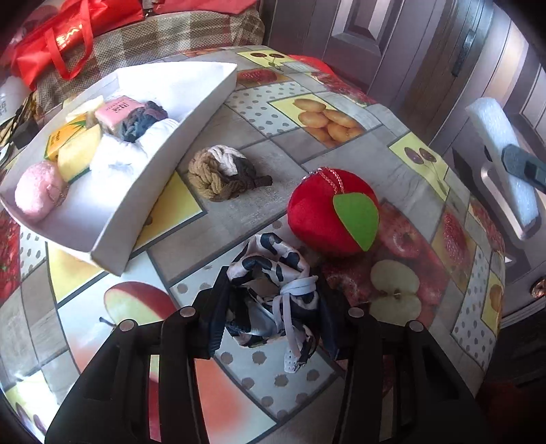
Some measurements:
Q: Depth of the white bunched cloth @ (126, 150) from the viewer?
A: 128mm
Q: What's the straight distance from the counter @ (239, 212) over to the dark scrunchie @ (141, 121)?
A: 128mm
Q: Give the range difference of the surface at (116, 177) relative to the green felt leaf @ (360, 218).
A: 22mm
Q: Measure the shallow white cardboard tray @ (163, 178) to the pink wrapped bar @ (117, 111), straight line.
A: 125mm
